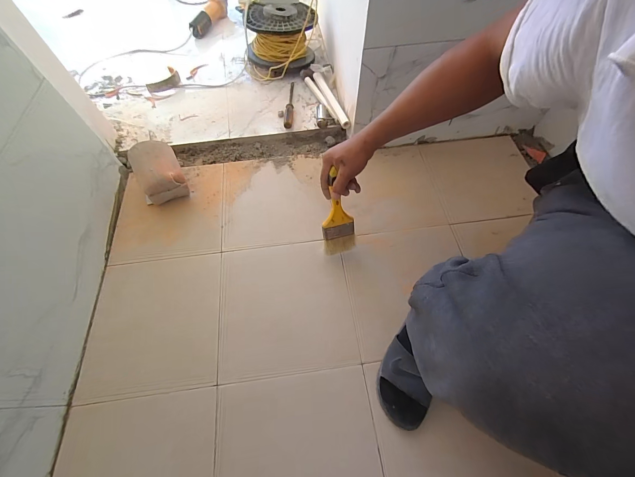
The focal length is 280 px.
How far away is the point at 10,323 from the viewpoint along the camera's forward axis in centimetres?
45.9

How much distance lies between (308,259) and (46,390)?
0.549 meters

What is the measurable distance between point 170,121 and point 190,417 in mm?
811

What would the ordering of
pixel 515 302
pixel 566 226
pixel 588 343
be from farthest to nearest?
pixel 566 226 > pixel 515 302 > pixel 588 343

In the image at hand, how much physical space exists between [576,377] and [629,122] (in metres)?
0.158

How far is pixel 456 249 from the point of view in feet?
2.303

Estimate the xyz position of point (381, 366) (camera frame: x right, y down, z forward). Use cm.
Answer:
(12.5, 24.9, 54.2)

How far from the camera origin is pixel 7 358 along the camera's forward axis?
1.456 feet

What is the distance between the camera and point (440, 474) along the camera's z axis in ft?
1.544

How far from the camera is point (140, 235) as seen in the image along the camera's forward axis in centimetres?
71.8

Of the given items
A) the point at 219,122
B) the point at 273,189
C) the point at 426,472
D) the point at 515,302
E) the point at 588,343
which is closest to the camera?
the point at 588,343

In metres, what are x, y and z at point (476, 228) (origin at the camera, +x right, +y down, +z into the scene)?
(0.410, -0.026, 0.720)

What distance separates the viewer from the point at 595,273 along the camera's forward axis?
0.180 metres

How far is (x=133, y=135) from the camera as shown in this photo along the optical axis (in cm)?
83.6

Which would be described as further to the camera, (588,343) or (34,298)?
(34,298)

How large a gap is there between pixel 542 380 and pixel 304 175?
28.81 inches

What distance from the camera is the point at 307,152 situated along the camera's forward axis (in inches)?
33.43

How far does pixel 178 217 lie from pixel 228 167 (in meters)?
0.206

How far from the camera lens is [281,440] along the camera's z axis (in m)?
0.513

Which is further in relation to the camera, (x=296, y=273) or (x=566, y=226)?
(x=296, y=273)

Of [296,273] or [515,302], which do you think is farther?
[296,273]

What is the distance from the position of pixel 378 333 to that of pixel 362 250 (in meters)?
0.203

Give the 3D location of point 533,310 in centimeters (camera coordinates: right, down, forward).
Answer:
(13.1, 4.3, 16.8)
